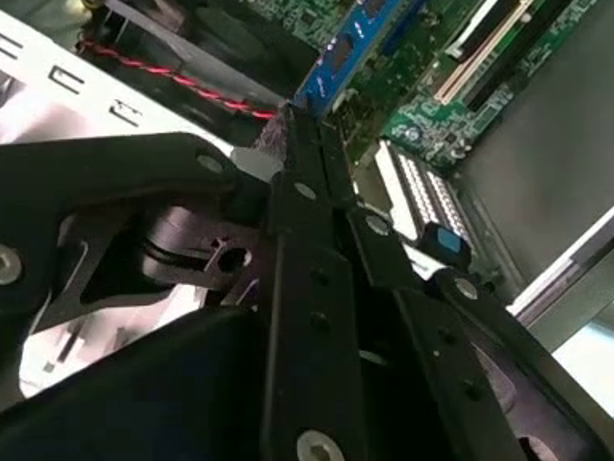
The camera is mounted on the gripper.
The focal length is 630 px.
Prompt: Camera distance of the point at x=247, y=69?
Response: Approx. 228 mm

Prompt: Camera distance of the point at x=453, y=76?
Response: Approx. 351 mm

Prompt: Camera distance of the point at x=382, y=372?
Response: Approx. 95 mm

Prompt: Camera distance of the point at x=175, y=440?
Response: Approx. 68 mm

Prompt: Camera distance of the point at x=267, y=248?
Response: Approx. 101 mm

